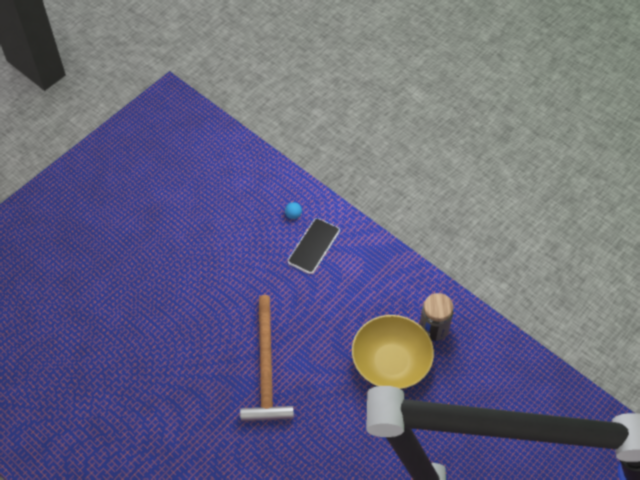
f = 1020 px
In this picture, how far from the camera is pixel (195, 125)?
~2.57 m
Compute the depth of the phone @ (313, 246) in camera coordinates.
~2.38 m
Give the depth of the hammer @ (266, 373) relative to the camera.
~2.19 m
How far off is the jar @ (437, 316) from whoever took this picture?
~2.17 m
